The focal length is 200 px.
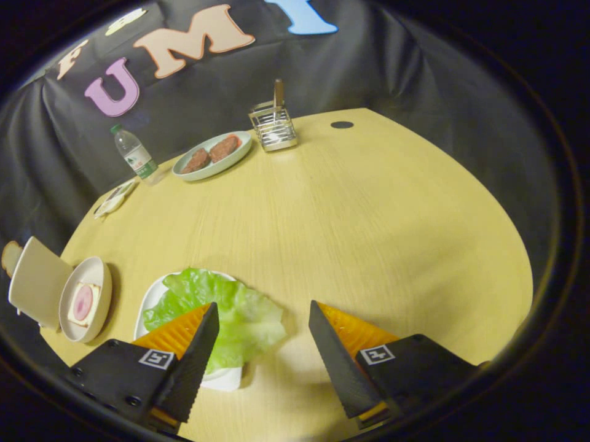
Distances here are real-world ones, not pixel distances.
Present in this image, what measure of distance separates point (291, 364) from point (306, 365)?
1.3 centimetres

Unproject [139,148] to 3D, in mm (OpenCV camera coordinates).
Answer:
(-413, -240, 396)

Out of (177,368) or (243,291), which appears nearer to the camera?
(177,368)

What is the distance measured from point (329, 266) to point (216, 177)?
1.052ft

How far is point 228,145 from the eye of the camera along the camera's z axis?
1.492 feet

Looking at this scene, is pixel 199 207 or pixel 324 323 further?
pixel 199 207

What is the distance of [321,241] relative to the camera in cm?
21.9

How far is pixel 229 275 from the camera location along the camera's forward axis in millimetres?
202

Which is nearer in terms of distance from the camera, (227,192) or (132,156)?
(227,192)

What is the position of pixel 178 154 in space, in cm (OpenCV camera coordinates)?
(-48.1, -33.5, 71.0)

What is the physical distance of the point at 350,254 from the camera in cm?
20.0

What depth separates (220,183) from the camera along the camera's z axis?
367 millimetres

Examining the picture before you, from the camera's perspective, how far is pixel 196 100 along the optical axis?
548 mm

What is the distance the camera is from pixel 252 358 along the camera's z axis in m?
0.135

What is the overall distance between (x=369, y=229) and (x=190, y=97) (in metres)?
0.767

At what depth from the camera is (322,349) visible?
0.334ft

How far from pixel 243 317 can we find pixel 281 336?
0.038 metres

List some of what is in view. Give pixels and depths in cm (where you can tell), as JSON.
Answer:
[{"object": "wire rack", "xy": [273, 126]}, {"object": "pale toaster", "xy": [37, 279]}, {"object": "round plate", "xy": [105, 277], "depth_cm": 19.9}, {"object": "bottle", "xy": [134, 153], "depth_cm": 38.9}, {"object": "bread", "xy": [82, 304]}, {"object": "leafy greens", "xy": [227, 306], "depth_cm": 15.6}]
